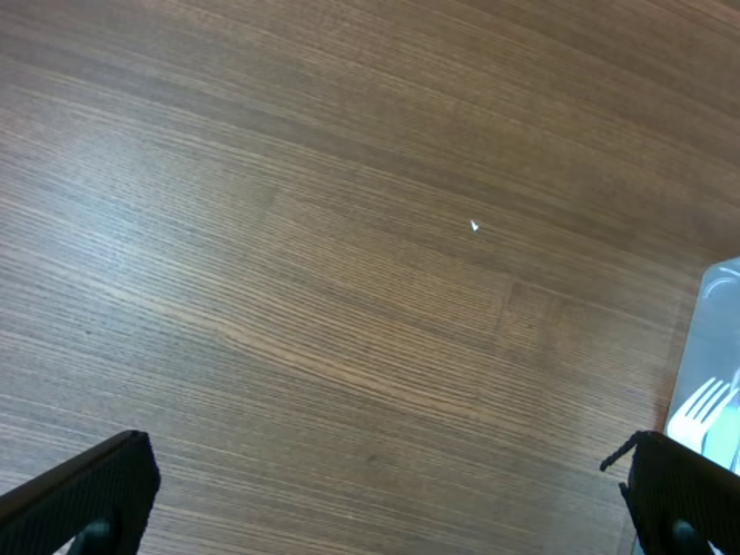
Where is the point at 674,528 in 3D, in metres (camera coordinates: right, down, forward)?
(0.050, 0.041, 0.079)

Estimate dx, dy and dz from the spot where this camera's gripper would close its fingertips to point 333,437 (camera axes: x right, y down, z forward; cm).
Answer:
(-2.5, 6.1, 20.2)

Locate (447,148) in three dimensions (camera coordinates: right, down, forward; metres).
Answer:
(0.053, -0.087, 0.337)

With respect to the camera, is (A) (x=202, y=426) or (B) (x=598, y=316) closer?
(A) (x=202, y=426)

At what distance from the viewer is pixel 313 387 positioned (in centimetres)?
30.1

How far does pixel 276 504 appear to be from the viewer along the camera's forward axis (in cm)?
28.7

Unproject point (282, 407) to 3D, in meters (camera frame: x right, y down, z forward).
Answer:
(-0.051, 0.077, 0.297)

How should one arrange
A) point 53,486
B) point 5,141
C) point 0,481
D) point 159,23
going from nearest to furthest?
point 53,486, point 0,481, point 5,141, point 159,23

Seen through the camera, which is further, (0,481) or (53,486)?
(0,481)

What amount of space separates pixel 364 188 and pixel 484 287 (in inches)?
3.99

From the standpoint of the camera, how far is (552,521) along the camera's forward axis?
30.5 centimetres

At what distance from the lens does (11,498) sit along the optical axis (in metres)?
0.069

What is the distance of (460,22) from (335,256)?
7.65 inches

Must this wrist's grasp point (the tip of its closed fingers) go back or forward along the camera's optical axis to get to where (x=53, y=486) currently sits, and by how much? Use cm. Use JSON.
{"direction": "back", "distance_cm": 2.3}

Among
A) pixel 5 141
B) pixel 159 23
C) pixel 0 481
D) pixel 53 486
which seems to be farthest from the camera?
pixel 159 23

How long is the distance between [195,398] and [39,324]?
3.75 inches

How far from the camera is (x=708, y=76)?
14.78 inches

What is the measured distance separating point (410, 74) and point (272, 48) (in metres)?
0.094

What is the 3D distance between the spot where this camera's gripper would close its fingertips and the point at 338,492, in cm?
21.9

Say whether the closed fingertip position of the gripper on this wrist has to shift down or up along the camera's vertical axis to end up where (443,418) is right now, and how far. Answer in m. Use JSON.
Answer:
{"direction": "down", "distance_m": 0.053}

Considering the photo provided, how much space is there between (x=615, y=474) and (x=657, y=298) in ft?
0.404

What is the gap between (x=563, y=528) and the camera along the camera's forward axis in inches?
12.03

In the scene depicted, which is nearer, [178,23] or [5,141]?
[5,141]

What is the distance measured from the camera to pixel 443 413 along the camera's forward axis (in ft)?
1.010

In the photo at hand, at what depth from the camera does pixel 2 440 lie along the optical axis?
275 mm

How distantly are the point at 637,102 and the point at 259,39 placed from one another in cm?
27.6

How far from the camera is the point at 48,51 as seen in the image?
313mm
